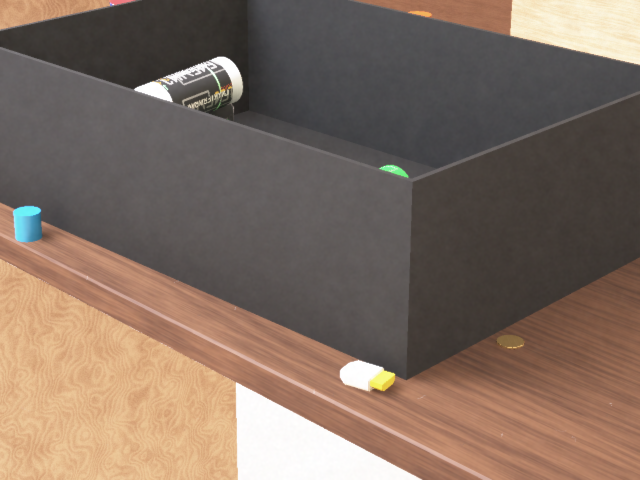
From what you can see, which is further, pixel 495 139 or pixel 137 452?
pixel 137 452

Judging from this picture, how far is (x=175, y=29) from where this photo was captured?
66.01 inches

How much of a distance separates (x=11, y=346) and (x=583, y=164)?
3.162ft

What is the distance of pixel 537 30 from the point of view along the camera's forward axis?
11.886 ft

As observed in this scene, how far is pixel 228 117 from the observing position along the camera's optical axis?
161.3 centimetres

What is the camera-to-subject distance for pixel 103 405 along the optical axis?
6.894 feet

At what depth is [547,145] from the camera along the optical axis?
1.219m

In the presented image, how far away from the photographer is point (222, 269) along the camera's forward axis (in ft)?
4.222

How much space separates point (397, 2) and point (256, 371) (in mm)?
3806

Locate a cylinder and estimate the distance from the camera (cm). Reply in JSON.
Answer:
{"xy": [27, 224], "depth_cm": 141.2}

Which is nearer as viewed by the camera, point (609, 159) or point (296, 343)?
point (296, 343)

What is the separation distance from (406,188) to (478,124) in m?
0.468

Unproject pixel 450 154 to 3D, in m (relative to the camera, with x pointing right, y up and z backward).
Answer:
(0.143, 0.094, -1.590)

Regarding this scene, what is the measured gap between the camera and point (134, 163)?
4.376 ft

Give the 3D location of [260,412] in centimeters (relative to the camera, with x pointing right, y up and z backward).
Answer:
(-11.0, -31.8, -266.8)

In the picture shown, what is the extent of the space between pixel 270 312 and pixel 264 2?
585mm

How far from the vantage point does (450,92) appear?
5.136 feet

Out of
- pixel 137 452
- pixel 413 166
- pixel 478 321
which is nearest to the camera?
pixel 478 321
